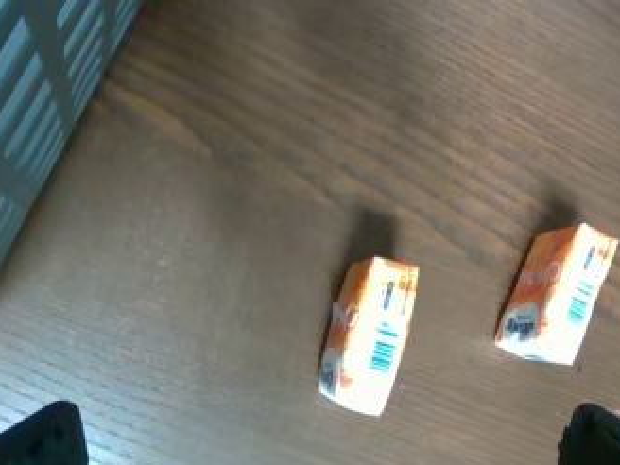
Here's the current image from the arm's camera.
### Please report the left/right offset of the printed barcode seen at (585, 292) from the gripper. [cm] Leave out the unit. Use signs: + is right.
14.4

### After a 32 centimeters push forward along its pointing axis, is the end effector still shy of the printed barcode seen at (585, 292)?
no

